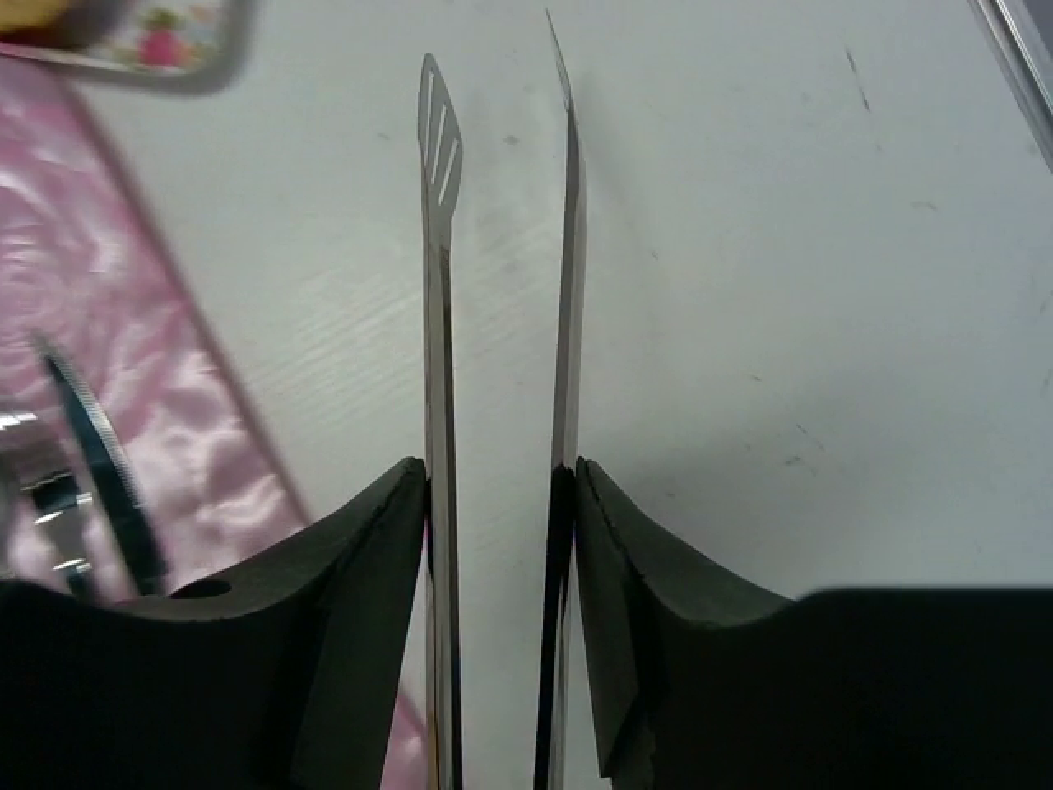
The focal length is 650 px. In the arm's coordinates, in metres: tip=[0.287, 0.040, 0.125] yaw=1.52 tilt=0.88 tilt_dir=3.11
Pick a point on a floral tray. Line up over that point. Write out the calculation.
Floral tray: at (173, 37)
Where the gripper would land: (520, 444)
Offset right in the picture ≈ -0.141 m
Offset up in the picture ≈ 0.164 m
Picture right, in the arm's axes = (cos(yaw), sin(yaw)) = (cos(1.52), sin(1.52)) = (0.051, 0.999)
Picture up, in the arm's axes = (-sin(yaw), cos(yaw)) = (-0.999, 0.051)
Move = offset right × picture right + offset up × picture up = -0.141 × (0.051, 0.999) + 0.164 × (-0.999, 0.051) = (-0.171, -0.132) m
Target = tip + move = (0.287, 0.040) + (-0.171, -0.132) = (0.116, -0.092) m
Distance to move = √((-0.171)² + (-0.132)²) = 0.216 m
Lined up to begin with (within 0.02 m)? 0.216 ≥ 0.02, so no
